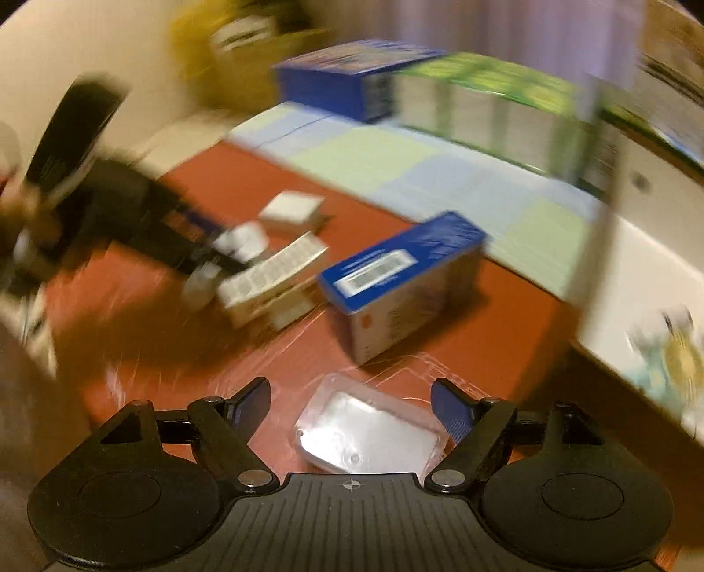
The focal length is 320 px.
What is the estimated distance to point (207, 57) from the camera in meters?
1.11

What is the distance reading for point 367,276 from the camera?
0.20 metres

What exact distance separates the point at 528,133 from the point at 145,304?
491mm

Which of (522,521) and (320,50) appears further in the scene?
(320,50)

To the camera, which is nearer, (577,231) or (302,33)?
(577,231)

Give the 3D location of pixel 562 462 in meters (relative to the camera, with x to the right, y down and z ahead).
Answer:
(0.046, 0.034, 0.055)

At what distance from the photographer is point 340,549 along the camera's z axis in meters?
0.04

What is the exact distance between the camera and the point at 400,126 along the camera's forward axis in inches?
18.27

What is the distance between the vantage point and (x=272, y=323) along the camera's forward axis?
26.0 cm

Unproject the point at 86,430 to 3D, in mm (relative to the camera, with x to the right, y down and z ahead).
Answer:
(-233, 110, 205)

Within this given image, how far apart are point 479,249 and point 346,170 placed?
232mm

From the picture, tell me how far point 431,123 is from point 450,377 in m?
0.38

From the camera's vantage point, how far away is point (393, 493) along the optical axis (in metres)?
0.05

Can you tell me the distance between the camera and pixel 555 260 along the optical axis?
0.28 metres

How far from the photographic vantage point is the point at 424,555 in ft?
0.13

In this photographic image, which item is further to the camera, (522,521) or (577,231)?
(577,231)

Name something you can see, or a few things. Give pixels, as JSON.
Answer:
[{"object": "clear plastic case", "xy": [368, 434]}]

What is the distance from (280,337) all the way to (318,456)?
3.89 inches
